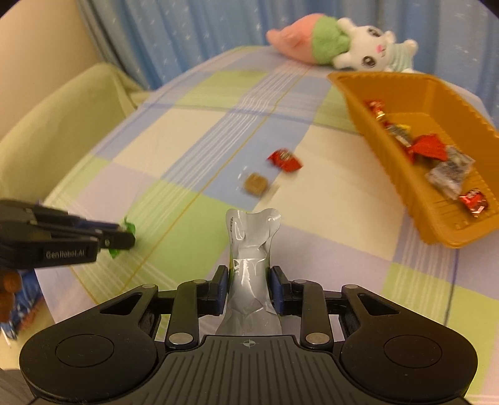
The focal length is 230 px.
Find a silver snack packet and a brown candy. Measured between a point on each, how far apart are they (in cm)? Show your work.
Silver snack packet: at (250, 312), depth ≈ 11.4 cm
Brown candy: at (255, 184), depth ≈ 24.8 cm
Offset in the image plane ≈ 8.4 cm
Depth offset = 24.8 - 11.4 = 13.4 cm
Straight-line distance = √(offset in the image plane² + depth offset²) = √(8.4² + 13.4²) = 15.8 cm
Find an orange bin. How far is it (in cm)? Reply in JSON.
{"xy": [420, 102], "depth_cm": 27.5}
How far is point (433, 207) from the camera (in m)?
0.131
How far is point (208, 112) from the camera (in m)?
0.386
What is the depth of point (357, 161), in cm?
25.5
